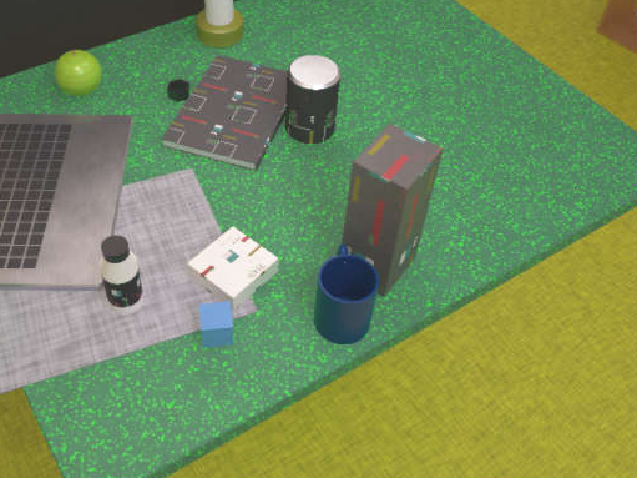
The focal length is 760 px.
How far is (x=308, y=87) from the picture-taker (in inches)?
40.33

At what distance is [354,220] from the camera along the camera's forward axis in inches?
34.53

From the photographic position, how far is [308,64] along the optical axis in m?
1.05

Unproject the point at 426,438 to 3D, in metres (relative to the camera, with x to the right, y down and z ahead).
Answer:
(0.218, 0.403, 1.573)

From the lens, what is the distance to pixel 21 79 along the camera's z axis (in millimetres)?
1163

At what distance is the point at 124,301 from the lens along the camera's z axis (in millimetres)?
875

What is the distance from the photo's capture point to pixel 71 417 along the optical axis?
0.81 m

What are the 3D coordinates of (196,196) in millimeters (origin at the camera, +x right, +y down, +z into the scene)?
(-166, -57, 1024)

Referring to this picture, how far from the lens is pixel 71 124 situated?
1083mm

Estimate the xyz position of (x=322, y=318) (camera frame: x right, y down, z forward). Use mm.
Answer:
(4, 91, 874)

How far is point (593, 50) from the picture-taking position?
2475 millimetres

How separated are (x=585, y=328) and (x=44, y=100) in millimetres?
1275

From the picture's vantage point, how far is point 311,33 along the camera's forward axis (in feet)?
4.22
